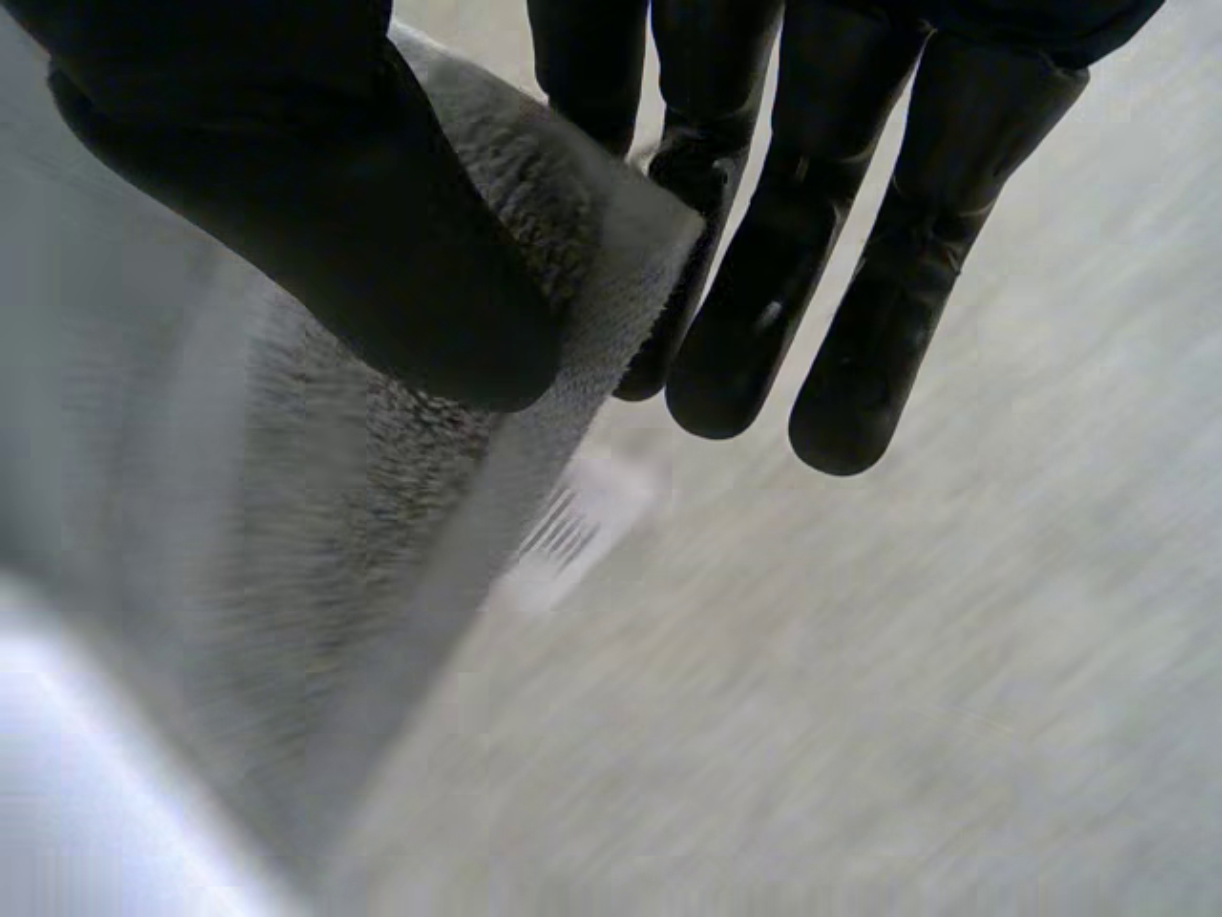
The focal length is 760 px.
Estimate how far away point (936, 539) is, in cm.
57.4
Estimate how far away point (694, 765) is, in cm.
56.7
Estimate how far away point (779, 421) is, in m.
0.612
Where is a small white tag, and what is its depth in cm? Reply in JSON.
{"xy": [604, 495], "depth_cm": 61.9}
